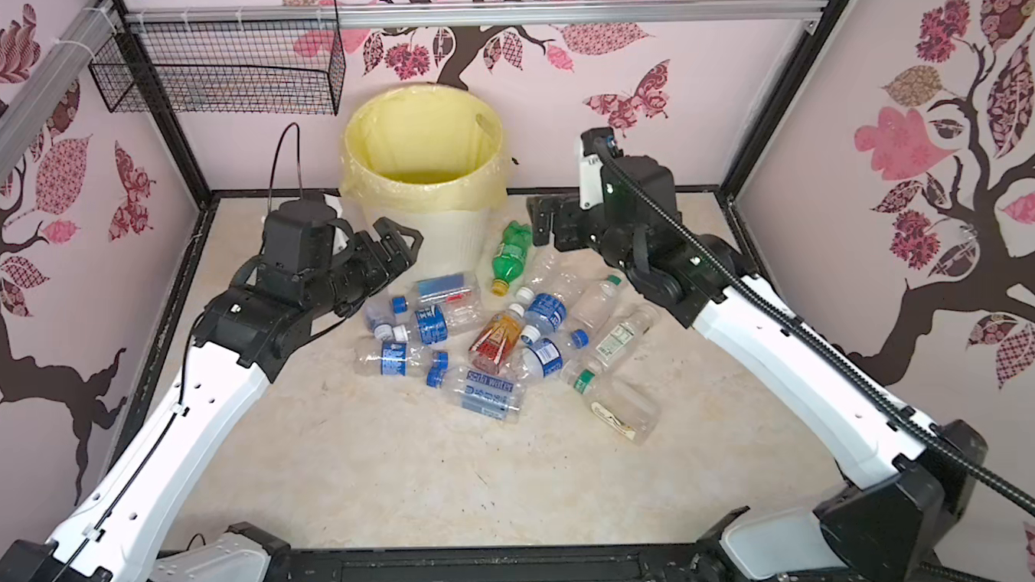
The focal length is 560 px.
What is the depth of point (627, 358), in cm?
97.2
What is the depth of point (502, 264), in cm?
105.4
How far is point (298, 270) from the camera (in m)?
0.53
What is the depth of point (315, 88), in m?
0.86
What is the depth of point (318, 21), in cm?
92.2
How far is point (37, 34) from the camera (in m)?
0.77
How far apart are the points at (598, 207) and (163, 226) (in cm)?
83.3
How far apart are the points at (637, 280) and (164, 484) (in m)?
0.45
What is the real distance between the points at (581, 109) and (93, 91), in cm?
87.2
